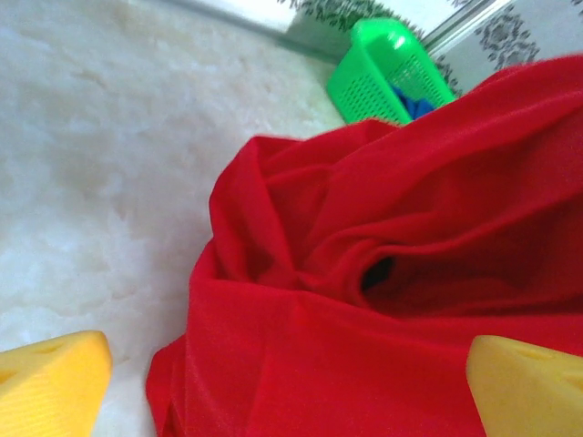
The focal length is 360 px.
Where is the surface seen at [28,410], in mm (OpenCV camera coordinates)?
(-48, 36, 67)

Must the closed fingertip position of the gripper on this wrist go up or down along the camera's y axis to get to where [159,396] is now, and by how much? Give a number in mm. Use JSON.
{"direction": "down", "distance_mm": 86}

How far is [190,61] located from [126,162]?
0.165 m

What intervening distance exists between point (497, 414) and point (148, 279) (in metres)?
0.256

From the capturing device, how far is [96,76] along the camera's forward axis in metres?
0.320

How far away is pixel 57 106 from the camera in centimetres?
28.8

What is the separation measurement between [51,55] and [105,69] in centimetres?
4.2

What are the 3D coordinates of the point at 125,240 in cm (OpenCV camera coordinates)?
(-12.7, 1.5, 28.3)

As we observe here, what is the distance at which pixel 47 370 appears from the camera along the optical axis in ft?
0.236

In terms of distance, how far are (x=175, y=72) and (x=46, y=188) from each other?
19.2 cm

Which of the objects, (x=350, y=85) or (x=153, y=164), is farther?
(x=350, y=85)

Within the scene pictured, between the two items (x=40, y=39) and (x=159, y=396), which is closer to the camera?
(x=159, y=396)

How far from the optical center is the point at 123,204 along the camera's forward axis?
29.3 cm

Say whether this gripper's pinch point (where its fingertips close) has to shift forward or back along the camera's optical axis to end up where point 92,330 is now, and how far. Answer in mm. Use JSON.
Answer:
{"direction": "forward", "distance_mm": 152}

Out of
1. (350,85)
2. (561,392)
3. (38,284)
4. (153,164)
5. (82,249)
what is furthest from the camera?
(350,85)

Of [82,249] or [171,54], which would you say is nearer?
[82,249]

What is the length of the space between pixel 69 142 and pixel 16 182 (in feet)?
0.171

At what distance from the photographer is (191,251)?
1.038 ft

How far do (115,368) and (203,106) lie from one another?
270 mm

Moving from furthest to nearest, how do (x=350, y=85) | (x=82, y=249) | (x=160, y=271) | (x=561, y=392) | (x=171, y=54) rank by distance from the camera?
(x=350, y=85), (x=171, y=54), (x=160, y=271), (x=82, y=249), (x=561, y=392)

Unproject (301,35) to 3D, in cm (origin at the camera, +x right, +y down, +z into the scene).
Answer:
(2.7, -30.9, 58.9)

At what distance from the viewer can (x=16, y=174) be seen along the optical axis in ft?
0.824

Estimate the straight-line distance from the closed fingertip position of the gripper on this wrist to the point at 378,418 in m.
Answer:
0.060

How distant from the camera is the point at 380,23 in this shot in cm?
57.0

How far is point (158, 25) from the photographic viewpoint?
394 millimetres

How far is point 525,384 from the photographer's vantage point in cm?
7.4

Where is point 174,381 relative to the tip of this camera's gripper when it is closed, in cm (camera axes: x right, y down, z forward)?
(-7.5, 7.2, 14.3)
